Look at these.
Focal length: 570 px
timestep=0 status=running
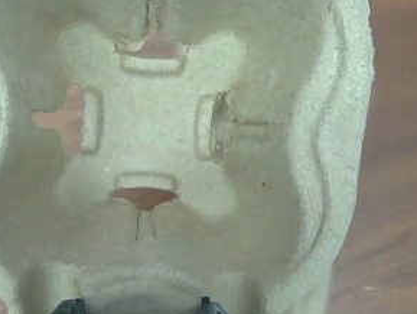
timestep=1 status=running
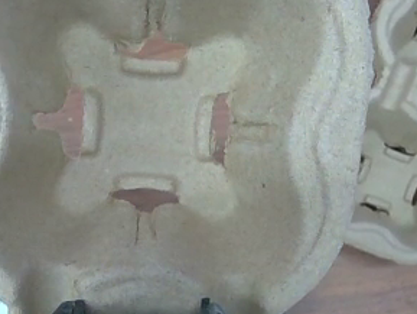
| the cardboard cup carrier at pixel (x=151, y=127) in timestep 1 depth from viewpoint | 17.6 cm |
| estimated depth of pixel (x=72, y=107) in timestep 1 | 17.2 cm |
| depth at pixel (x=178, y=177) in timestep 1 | 17.6 cm |
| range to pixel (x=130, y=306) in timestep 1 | 14.1 cm |
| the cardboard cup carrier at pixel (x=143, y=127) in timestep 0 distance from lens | 17.5 cm |
